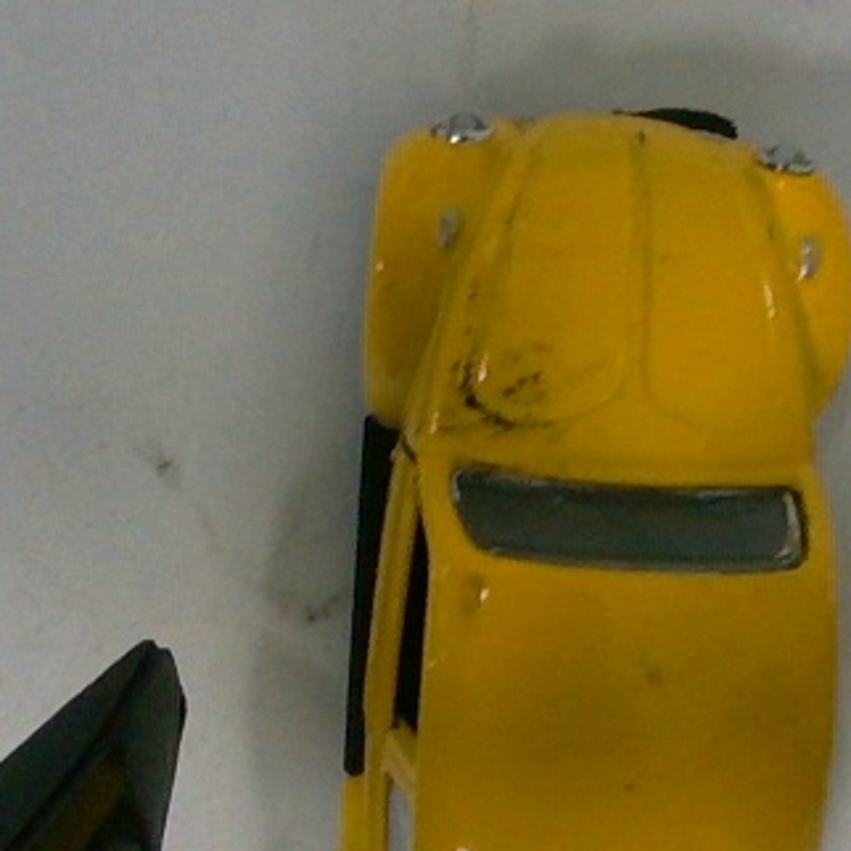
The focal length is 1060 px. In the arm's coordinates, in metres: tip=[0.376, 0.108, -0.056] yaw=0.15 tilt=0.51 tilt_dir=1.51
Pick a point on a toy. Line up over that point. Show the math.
Toy: pixel (611, 297)
Where the gripper would land: (556, 650)
Gap right in the picture ≈ 0.002 m
Gap up in the picture ≈ 0.032 m
Picture right, in the arm's axes = (cos(yaw), sin(yaw)) = (cos(0.15), sin(0.15)) = (0.989, 0.149)
Picture up, in the arm's axes = (-sin(yaw), cos(yaw)) = (-0.149, 0.989)
Move = gap right × picture right + gap up × picture up = 0.002 × (0.989, 0.149) + 0.032 × (-0.149, 0.989) = (-0.003, 0.032) m
Goal = tip + move = (0.376, 0.108) + (-0.003, 0.032) = (0.373, 0.140) m
Length of the move = √((-0.003)² + 0.032²) = 0.032 m
Lined up before the move (within 0.02 m)? 0.032 ≥ 0.02, so no
